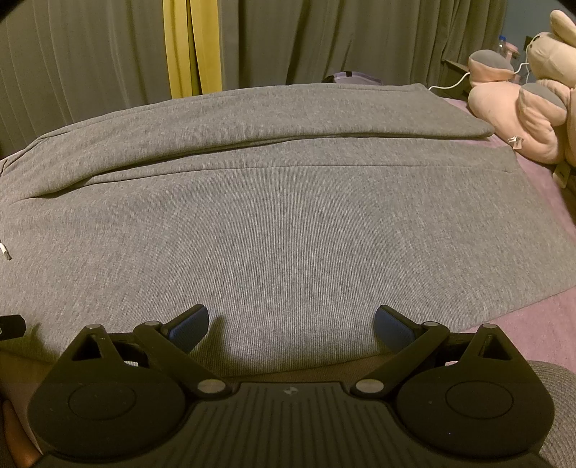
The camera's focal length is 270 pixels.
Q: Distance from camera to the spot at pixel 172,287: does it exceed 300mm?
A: no
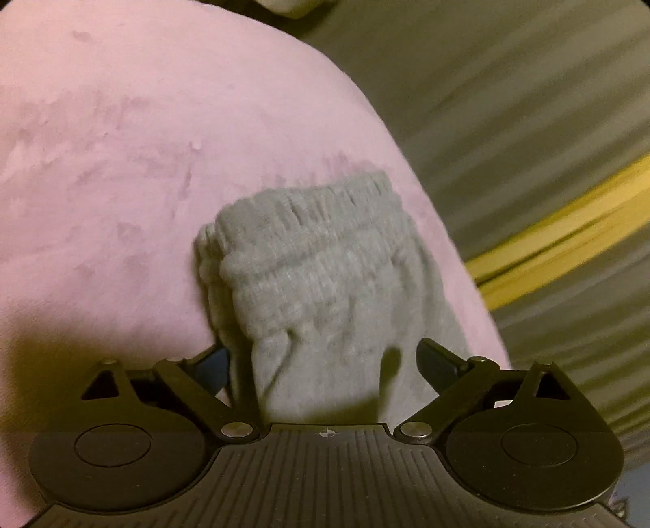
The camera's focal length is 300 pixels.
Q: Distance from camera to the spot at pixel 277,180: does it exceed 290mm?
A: no
